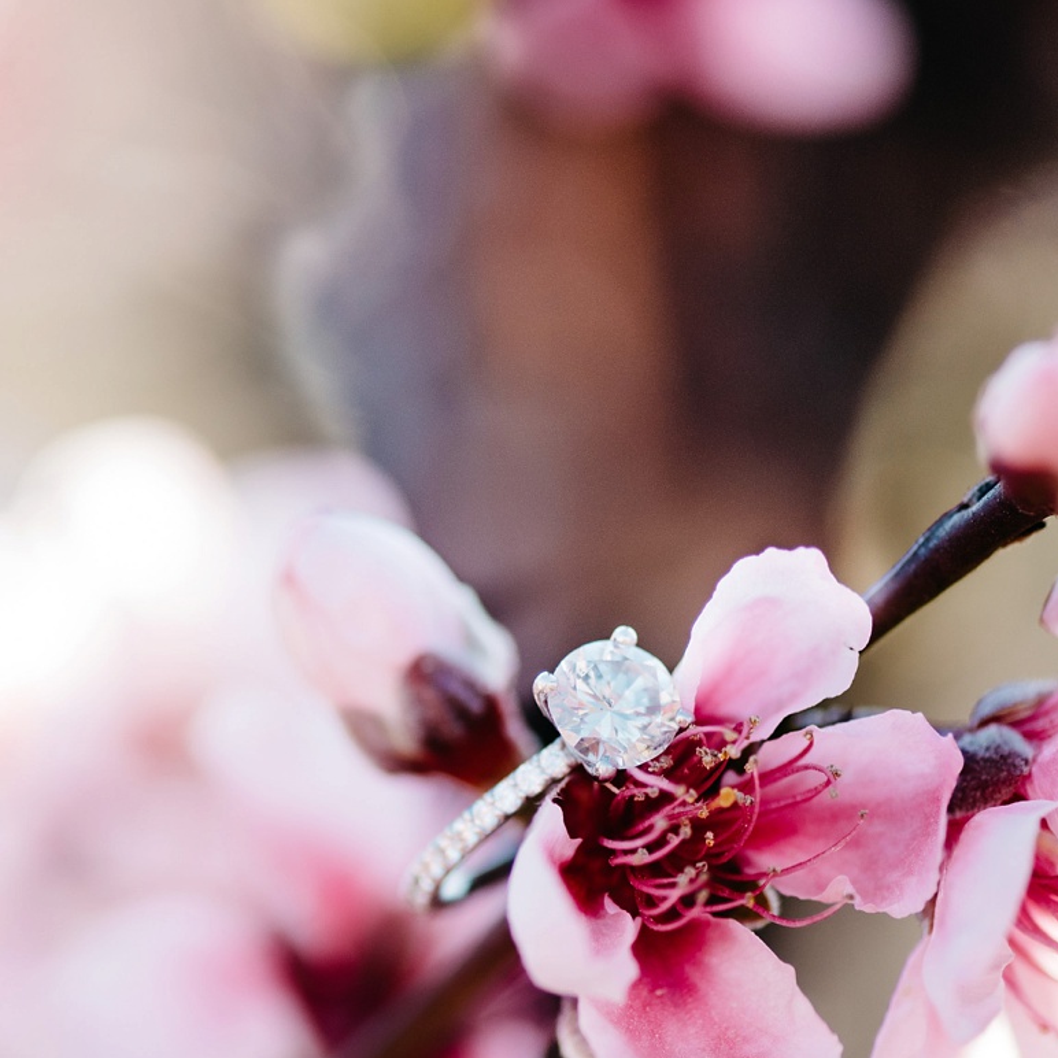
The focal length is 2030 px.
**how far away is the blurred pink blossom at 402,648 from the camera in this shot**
11.0 centimeters

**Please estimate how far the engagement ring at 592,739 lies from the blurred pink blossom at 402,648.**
1.5 centimeters

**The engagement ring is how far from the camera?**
9.9 centimeters

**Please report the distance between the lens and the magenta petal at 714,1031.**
10.0 centimeters

